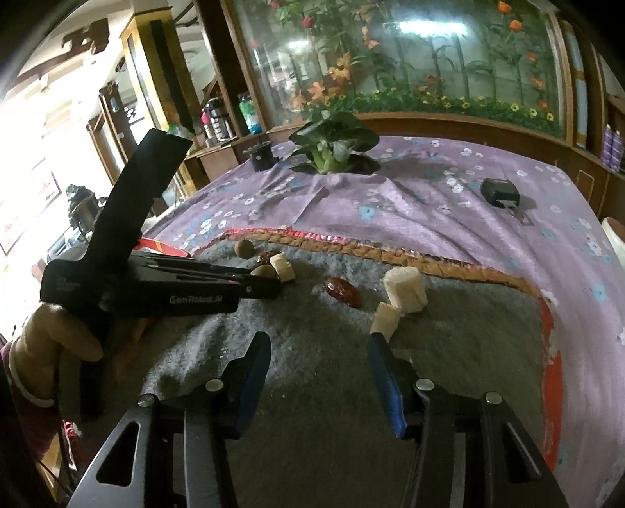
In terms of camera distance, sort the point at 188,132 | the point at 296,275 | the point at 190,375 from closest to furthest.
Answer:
the point at 190,375, the point at 296,275, the point at 188,132

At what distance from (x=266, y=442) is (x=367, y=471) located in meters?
0.06

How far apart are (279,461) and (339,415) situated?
4.8 cm

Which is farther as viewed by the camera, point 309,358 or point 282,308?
point 282,308

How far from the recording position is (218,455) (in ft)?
0.15

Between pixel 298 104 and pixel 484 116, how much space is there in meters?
1.04

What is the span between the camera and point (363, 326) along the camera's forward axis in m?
0.17

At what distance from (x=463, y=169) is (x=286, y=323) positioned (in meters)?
0.39

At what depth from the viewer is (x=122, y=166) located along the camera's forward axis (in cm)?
265.1

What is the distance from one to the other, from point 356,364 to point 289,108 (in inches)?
60.80

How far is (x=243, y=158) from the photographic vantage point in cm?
143.2

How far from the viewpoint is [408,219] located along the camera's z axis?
24.1cm

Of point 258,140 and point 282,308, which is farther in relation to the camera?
point 258,140

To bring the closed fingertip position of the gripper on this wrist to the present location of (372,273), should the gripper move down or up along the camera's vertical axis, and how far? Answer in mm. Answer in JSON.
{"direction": "up", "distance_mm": 40}

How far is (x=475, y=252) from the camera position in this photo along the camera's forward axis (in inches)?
7.56

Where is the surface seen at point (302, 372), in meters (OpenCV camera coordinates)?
(-0.009, 0.064, 0.156)

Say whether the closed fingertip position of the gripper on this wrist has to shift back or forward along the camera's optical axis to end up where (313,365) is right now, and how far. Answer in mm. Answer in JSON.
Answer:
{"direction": "forward", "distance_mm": 29}

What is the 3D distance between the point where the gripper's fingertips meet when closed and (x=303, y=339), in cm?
4.7

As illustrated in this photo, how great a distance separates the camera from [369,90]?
980 millimetres

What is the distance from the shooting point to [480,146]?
1.311 ft

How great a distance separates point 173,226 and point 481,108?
1344 mm

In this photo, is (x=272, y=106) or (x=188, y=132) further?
(x=188, y=132)

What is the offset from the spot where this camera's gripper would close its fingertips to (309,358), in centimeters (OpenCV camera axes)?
(-0.5, 2.0, 3.3)

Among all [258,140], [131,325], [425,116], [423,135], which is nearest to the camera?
[131,325]

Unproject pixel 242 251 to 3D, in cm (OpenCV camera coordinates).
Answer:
(-7.9, -2.9, 25.4)

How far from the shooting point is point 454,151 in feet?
1.31

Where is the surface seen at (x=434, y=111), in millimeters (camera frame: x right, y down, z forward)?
(588, -818, 869)
